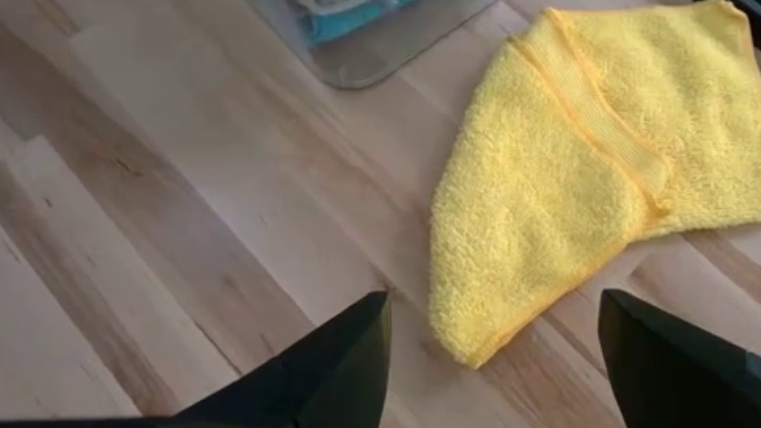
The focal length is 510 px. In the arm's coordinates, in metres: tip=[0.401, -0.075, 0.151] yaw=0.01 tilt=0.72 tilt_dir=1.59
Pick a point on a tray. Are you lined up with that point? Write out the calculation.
Tray: pixel (397, 43)
Where the gripper would land if lowered vertically: (476, 370)
Error right in the picture ≈ -0.047 m
Error up in the picture ≈ 0.199 m
Picture right, in the arm's axes = (cos(yaw), sin(yaw)) = (cos(0.01), sin(0.01)) = (1.000, 0.010)
Picture up, in the arm's axes = (-sin(yaw), cos(yaw)) = (-0.010, 1.000)
Move = error right × picture right + error up × picture up = -0.047 × (1.000, 0.010) + 0.199 × (-0.010, 1.000) = (-0.049, 0.199) m
Goal = tip + move = (0.401, -0.075) + (-0.049, 0.199) = (0.352, 0.124) m
Length of the move = √((-0.049)² + 0.199²) = 0.205 m
Lined up (within 0.02 m)? 0.205 ≥ 0.02, so no
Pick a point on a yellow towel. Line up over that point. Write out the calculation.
Yellow towel: pixel (617, 169)
Where the gripper would land if lowered vertically: (476, 370)
Error right in the picture ≈ 0.078 m
Error up in the picture ≈ 0.106 m
Picture right, in the arm's axes = (cos(yaw), sin(yaw)) = (cos(0.01), sin(0.01)) = (1.000, 0.010)
Picture up, in the arm's axes = (-sin(yaw), cos(yaw)) = (-0.010, 1.000)
Move = error right × picture right + error up × picture up = 0.078 × (1.000, 0.010) + 0.106 × (-0.010, 1.000) = (0.077, 0.107) m
Goal = tip + move = (0.401, -0.075) + (0.077, 0.107) = (0.478, 0.032) m
Length of the move = √(0.077² + 0.107²) = 0.132 m
Lined up to begin with (within 0.02 m)? 0.132 ≥ 0.02, so no
